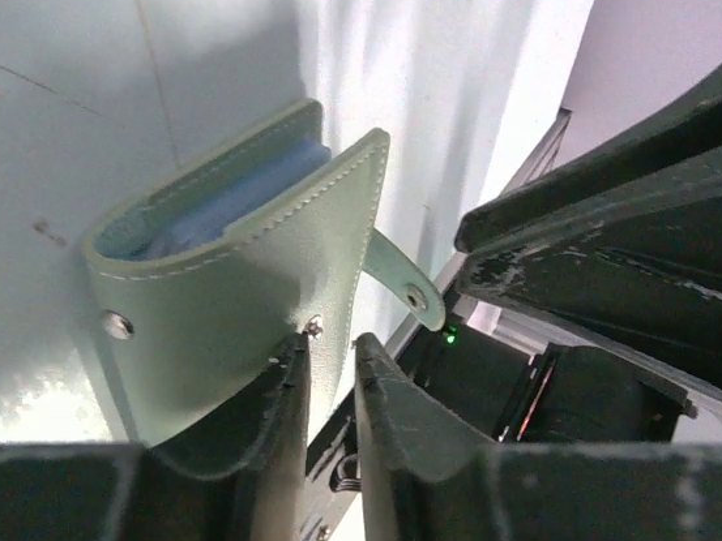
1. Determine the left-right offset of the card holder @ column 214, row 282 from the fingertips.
My estimate is 0.021 m left.
